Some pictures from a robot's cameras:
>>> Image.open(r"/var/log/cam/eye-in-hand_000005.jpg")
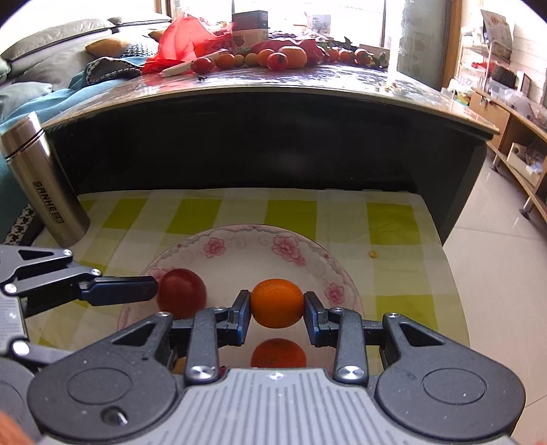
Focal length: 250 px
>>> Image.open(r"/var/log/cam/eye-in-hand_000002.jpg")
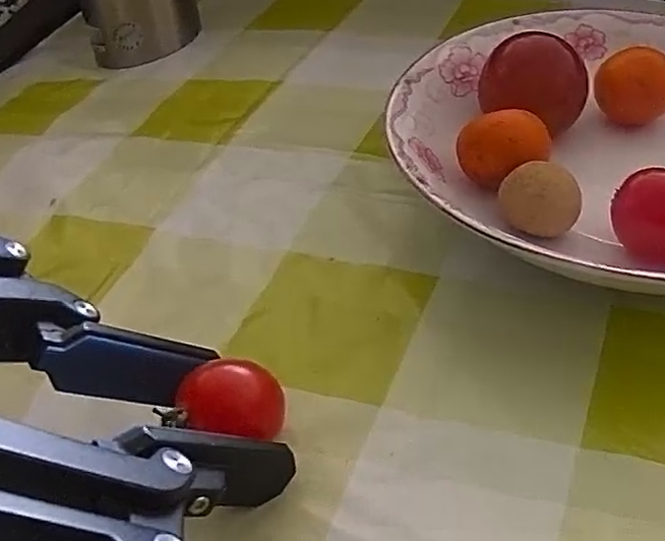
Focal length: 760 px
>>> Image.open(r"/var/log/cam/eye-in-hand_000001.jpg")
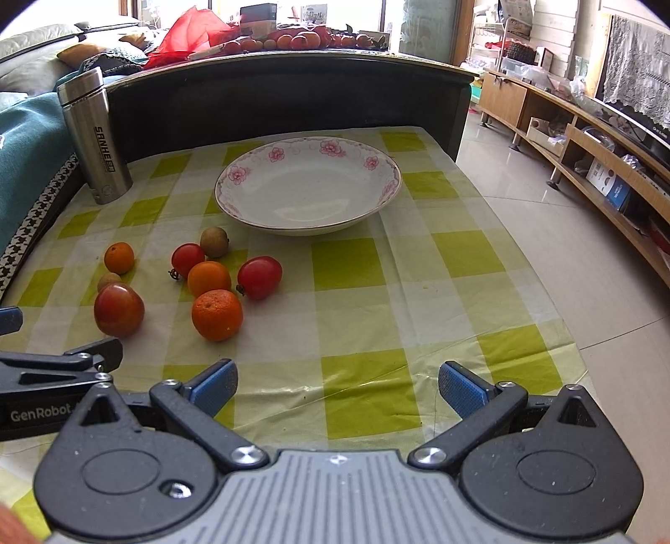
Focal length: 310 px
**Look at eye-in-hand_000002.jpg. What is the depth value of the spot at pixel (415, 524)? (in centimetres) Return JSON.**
{"value_cm": 18.2}

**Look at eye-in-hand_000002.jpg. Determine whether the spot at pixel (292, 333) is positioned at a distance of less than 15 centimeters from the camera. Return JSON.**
{"value": false}

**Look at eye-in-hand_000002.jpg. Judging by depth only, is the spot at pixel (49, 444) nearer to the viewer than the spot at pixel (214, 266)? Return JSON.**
{"value": true}

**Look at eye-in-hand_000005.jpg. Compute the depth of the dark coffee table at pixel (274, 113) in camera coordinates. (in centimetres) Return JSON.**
{"value_cm": 23.4}

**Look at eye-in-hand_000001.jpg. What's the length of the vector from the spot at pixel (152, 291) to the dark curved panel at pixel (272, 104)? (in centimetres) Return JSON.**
{"value_cm": 31.6}

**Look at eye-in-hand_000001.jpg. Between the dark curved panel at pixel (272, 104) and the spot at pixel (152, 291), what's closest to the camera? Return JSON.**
{"value": "spot at pixel (152, 291)"}

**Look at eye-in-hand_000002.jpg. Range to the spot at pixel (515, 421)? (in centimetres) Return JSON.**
{"value_cm": 20.1}

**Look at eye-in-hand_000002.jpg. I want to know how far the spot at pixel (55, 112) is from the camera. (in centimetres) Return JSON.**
{"value_cm": 38.6}

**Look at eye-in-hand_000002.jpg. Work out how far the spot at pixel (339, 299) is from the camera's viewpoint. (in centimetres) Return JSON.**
{"value_cm": 24.7}

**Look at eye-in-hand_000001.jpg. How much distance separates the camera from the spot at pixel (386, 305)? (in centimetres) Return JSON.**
{"value_cm": 22.9}

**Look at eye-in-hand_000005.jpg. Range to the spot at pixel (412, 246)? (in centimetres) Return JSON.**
{"value_cm": 22.9}

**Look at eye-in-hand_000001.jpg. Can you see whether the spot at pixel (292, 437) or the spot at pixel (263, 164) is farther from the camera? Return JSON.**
{"value": "spot at pixel (263, 164)"}

